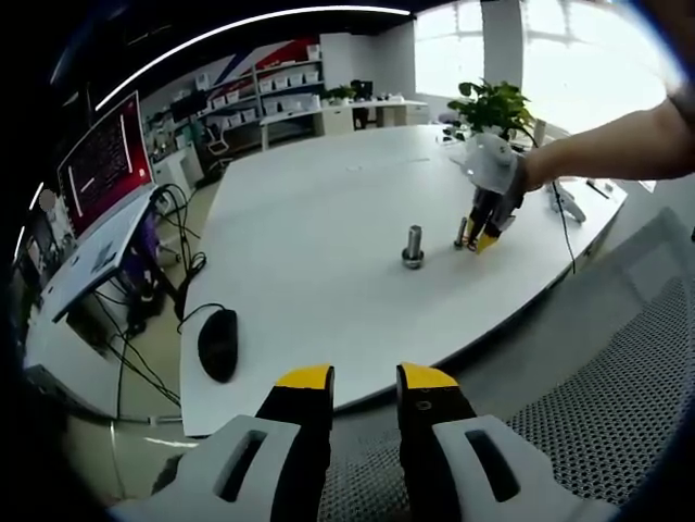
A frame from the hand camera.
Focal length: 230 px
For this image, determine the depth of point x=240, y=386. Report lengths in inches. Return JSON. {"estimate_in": 9.4}
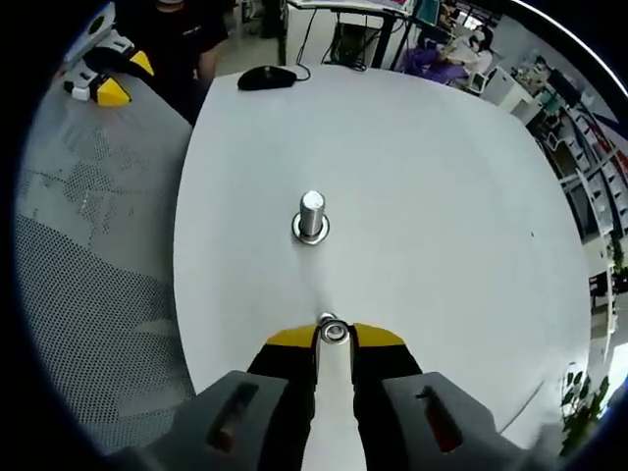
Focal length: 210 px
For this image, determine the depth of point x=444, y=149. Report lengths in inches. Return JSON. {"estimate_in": 11.7}
